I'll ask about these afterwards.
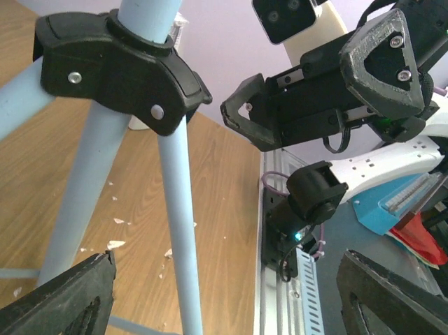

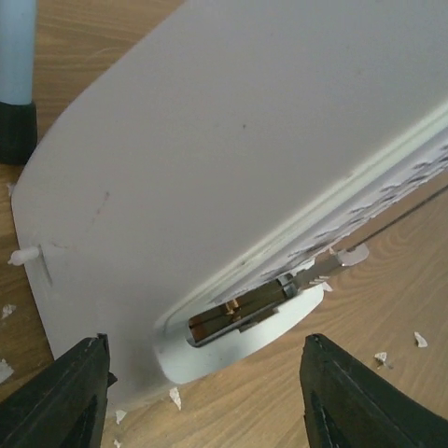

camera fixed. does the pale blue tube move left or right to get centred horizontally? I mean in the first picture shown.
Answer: right
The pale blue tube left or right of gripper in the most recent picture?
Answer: left
